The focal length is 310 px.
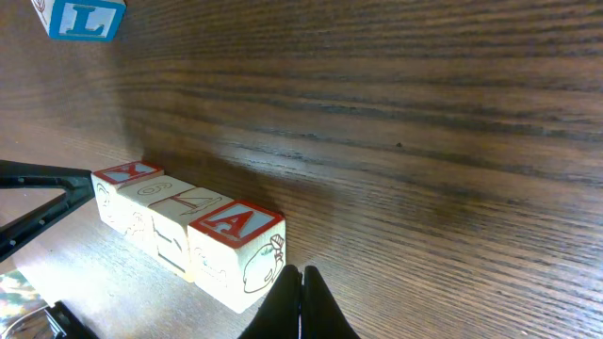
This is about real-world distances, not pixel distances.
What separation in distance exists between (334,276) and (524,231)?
6.8 centimetres

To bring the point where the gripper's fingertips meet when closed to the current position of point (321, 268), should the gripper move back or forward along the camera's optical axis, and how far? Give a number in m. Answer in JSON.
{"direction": "forward", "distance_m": 0.032}

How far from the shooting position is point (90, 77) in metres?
0.208

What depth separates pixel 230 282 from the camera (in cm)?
11.5

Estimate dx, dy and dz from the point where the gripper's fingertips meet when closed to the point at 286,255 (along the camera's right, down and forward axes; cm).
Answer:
(-0.5, 0.4, 4.3)

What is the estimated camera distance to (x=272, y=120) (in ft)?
0.397

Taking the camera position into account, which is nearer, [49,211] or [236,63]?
[236,63]

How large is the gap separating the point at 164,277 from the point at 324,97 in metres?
0.194

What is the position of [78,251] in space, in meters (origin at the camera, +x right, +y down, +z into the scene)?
(-0.257, 0.097, 0.353)

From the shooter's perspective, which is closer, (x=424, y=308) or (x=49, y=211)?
(x=424, y=308)

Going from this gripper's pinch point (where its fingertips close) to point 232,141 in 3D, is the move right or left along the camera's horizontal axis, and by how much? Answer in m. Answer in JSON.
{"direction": "left", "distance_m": 0.030}

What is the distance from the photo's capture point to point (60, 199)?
17.7cm

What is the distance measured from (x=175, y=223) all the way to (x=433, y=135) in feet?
0.338

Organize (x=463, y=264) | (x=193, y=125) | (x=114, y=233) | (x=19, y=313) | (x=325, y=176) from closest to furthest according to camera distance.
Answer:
(x=463, y=264), (x=325, y=176), (x=193, y=125), (x=114, y=233), (x=19, y=313)

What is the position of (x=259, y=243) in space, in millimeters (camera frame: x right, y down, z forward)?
(-15, 29, 118)

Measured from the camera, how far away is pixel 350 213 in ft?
0.365

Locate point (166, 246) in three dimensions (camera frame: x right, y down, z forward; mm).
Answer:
(-60, 35, 137)

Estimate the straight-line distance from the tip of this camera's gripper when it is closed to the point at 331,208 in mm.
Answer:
31

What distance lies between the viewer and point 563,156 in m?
0.071

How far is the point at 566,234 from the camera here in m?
0.075

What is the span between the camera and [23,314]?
2005 mm

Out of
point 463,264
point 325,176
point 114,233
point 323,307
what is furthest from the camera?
point 114,233

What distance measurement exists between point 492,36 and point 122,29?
7.04 inches

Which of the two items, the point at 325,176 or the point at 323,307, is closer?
the point at 323,307

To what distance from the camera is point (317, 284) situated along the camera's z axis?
0.254 ft

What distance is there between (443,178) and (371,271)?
0.148 ft

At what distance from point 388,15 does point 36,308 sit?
2833 mm
